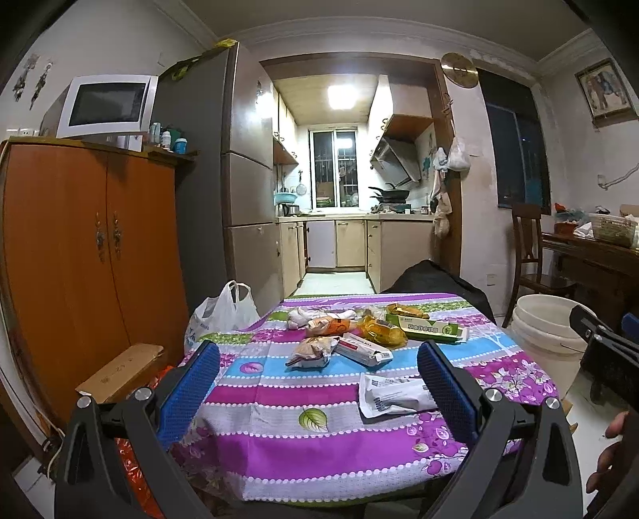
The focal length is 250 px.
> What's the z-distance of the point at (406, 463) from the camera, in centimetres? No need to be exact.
The depth is 19 centimetres.
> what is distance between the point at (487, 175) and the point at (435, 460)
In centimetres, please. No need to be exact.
Close to 186 centimetres.
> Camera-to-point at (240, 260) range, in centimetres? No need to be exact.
Roughly 108 centimetres from the viewpoint.
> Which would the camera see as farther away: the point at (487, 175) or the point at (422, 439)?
The point at (487, 175) sits farther back.
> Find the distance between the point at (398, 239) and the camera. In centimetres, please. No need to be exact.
That's 182 centimetres.
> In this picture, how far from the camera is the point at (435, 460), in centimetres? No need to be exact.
I'd say 19 centimetres.
